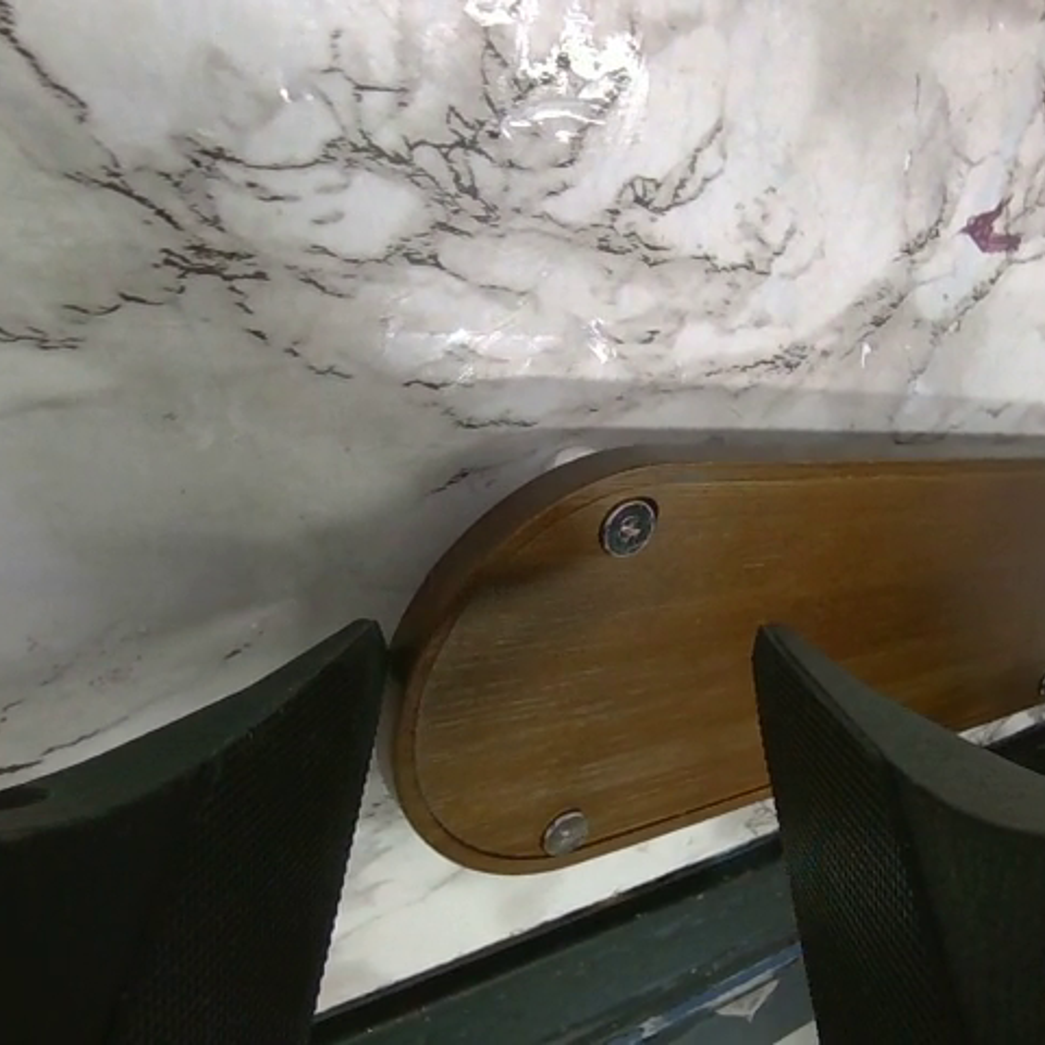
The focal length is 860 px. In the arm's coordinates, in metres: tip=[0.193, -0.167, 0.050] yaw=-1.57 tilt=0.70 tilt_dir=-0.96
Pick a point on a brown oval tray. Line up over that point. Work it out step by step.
Brown oval tray: pixel (578, 680)
Spot straight below the gripper: (529, 607)
Error right in the picture ≈ 0.010 m
Error up in the picture ≈ -0.022 m
Picture right, in the arm's axes = (cos(yaw), sin(yaw)) = (cos(-1.57), sin(-1.57)) = (0.001, -1.000)
Picture up, in the arm's axes = (-sin(yaw), cos(yaw)) = (1.000, 0.001)
Move = error right × picture right + error up × picture up = 0.010 × (0.001, -1.000) + (-0.022) × (1.000, 0.001) = (-0.022, -0.010) m
Goal = tip + move = (0.193, -0.167) + (-0.022, -0.010) = (0.171, -0.177) m
Length of the move = √((-0.022)² + (-0.010)²) = 0.024 m
Lined up before the move (within 0.02 m)? 0.024 ≥ 0.02, so no
